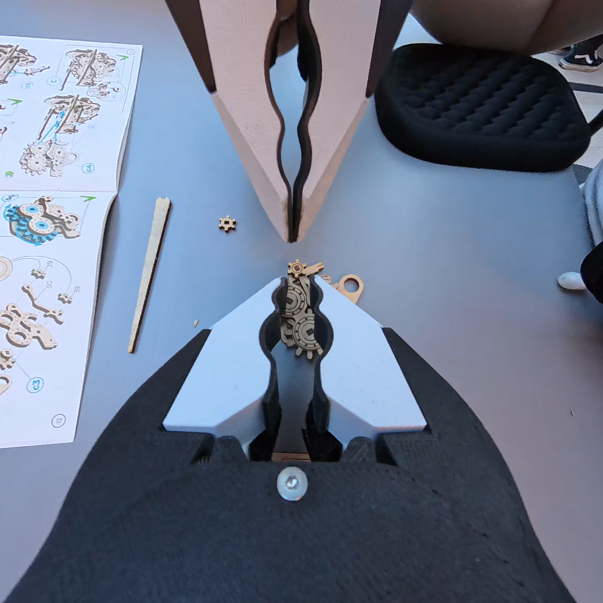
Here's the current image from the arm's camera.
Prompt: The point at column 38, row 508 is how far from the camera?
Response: 12.1 cm.

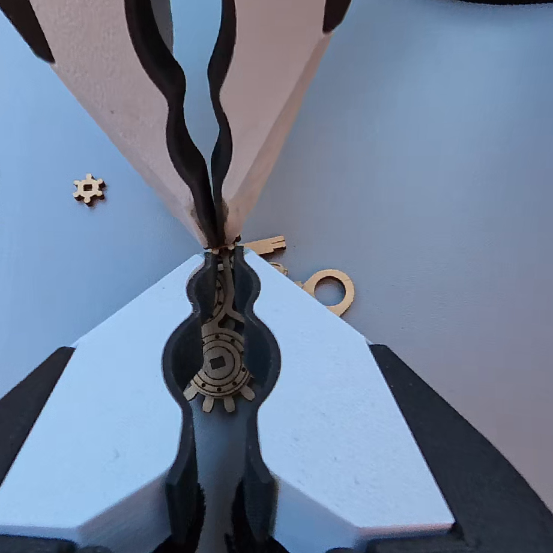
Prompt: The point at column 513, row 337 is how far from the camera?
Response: 16.3 cm.

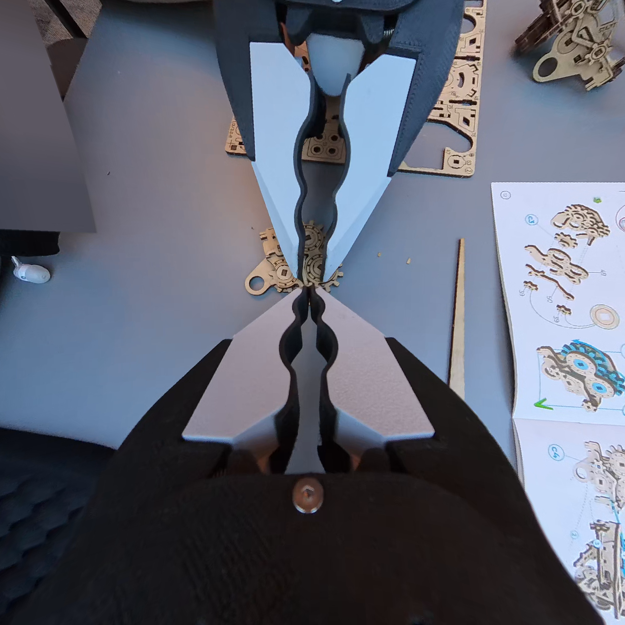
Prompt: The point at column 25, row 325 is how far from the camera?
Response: 18.3 cm.

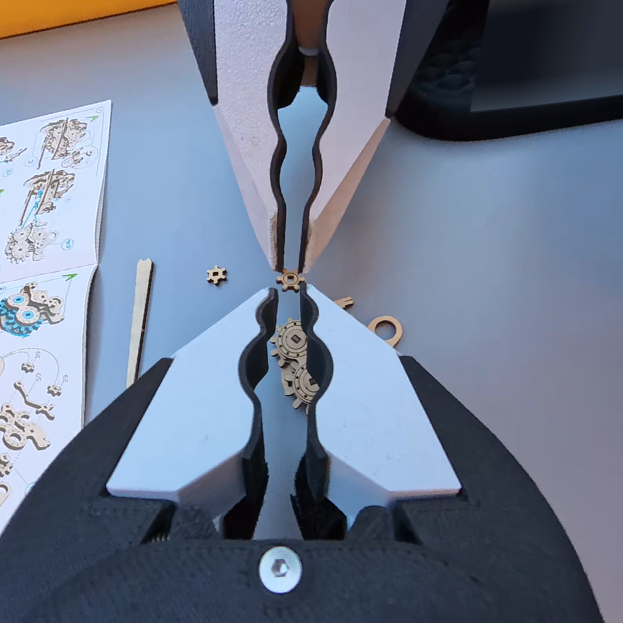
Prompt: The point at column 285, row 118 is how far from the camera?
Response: 25.1 cm.

